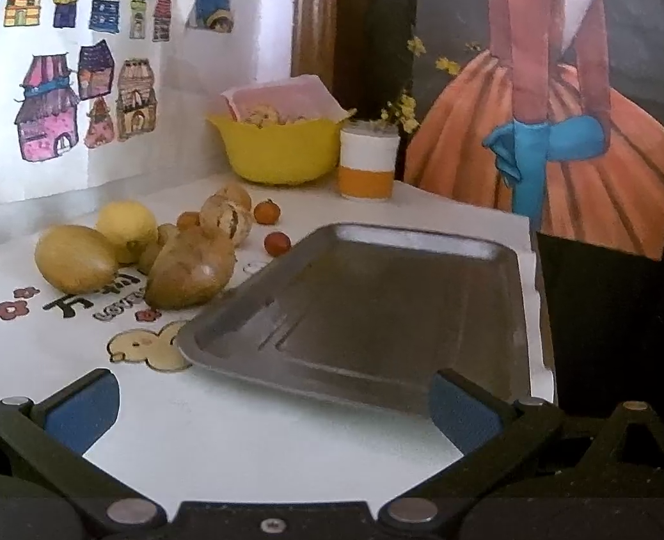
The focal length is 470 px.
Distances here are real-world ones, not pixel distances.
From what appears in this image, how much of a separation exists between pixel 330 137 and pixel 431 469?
20.77 inches

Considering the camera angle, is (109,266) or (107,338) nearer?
(107,338)

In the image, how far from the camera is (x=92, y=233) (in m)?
0.317

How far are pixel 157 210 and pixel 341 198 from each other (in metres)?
0.250

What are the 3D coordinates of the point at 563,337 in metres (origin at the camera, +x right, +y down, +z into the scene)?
(0.518, 0.149, 0.969)

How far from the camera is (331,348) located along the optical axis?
303 millimetres

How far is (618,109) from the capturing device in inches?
30.58

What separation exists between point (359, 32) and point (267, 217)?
1.747 feet

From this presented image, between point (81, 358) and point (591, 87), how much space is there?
0.936 metres

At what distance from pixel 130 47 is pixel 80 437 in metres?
0.532

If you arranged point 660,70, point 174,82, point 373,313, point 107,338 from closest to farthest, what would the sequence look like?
1. point 107,338
2. point 373,313
3. point 174,82
4. point 660,70

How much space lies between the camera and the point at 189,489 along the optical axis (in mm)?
181

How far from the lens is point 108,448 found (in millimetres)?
192

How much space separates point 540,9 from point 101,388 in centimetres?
96.7

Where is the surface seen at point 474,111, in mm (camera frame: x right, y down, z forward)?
(289, -311, 888)

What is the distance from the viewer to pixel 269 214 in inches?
20.52

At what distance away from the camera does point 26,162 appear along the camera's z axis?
0.396 m

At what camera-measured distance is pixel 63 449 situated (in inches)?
2.53

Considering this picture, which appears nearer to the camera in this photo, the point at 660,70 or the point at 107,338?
the point at 107,338

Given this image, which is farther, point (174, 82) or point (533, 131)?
point (533, 131)

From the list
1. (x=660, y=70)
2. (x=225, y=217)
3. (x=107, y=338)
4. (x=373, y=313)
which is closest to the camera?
(x=107, y=338)

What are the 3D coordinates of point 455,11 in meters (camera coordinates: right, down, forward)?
(0.257, -0.504, 0.827)

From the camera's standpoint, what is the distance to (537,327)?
0.350 metres
